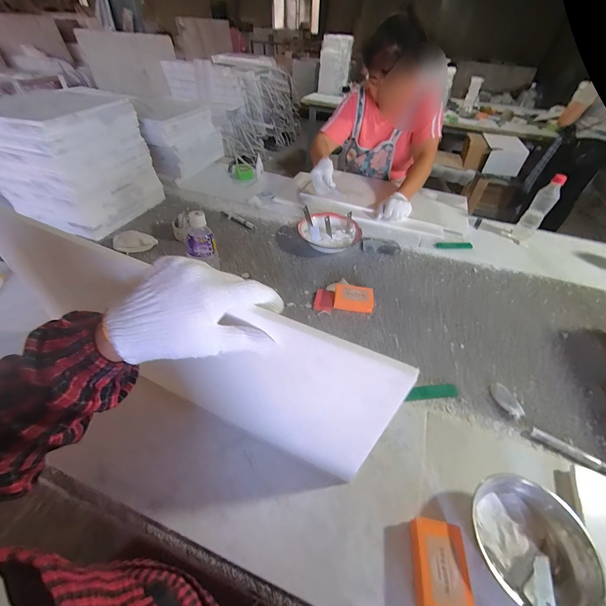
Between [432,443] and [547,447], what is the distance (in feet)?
0.66

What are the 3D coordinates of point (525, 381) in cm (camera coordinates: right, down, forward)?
(46.1, 16.3, 60.1)

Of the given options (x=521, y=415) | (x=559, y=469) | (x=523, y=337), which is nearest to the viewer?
(x=559, y=469)

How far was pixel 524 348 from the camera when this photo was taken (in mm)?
666

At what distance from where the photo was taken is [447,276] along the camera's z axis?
0.82 m

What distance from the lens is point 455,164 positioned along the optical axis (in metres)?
1.89

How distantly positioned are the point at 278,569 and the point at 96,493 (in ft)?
0.91

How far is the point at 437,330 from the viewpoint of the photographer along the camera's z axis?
2.227ft

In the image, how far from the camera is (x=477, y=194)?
6.478 feet

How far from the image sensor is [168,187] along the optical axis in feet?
3.58

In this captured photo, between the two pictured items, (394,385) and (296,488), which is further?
(296,488)

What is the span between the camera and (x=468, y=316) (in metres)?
0.72

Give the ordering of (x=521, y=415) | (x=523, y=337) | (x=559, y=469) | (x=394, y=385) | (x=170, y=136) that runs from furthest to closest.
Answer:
(x=170, y=136)
(x=523, y=337)
(x=521, y=415)
(x=559, y=469)
(x=394, y=385)

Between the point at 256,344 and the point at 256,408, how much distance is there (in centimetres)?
18.8

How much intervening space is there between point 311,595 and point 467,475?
0.28 m

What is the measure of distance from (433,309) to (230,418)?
1.789 ft

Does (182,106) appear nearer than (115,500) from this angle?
No

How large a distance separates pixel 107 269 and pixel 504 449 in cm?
64.9

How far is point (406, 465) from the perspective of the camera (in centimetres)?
46.1

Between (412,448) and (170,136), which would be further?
(170,136)

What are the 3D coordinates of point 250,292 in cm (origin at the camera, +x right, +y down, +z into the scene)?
(-4.8, -0.9, 26.3)

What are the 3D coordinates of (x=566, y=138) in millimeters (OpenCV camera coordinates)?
(1649, -1034, 1818)

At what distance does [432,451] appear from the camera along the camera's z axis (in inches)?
18.86
